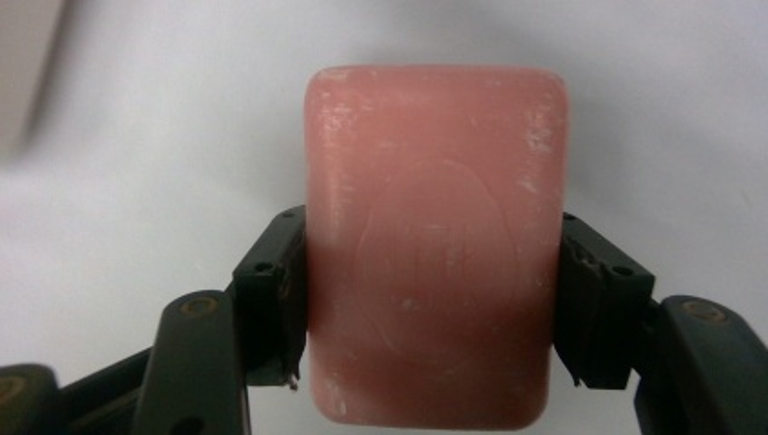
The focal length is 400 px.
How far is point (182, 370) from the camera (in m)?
0.050
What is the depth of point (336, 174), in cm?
6.7
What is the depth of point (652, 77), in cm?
11.3
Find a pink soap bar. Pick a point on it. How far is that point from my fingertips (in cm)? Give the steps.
Where the fingertips would meet: at (414, 240), depth ≈ 11.2 cm
Pink soap bar: at (435, 140), depth ≈ 6.5 cm
Ahead = object depth - fingertip depth = 6.5 - 11.2 = -4.7 cm
Right of the fingertips ≈ 0.0 cm
Down from the fingertips ≈ -1.9 cm
Straight-line distance = √(ahead² + right² + down²) = √((-4.7)² + 0.0² + (-1.9)²) = 5.1 cm
